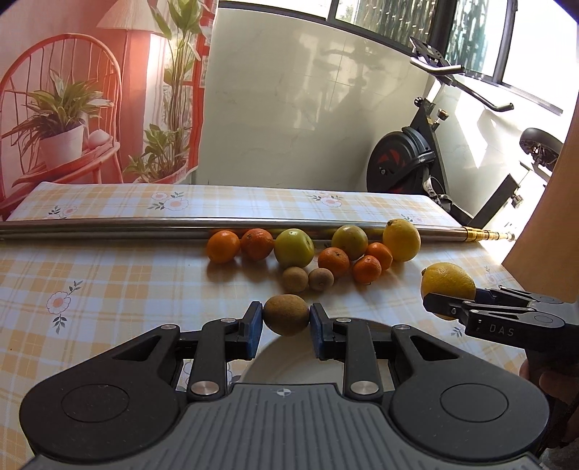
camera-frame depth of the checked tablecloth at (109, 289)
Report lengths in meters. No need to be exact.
The depth is 0.24 m.
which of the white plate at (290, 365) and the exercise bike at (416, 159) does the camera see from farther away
Farther: the exercise bike
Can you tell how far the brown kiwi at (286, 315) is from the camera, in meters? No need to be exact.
It's 0.14 m away.
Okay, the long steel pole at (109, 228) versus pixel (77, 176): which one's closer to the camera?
The long steel pole at (109, 228) is closest.
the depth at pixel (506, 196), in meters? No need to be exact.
0.68 m or so.
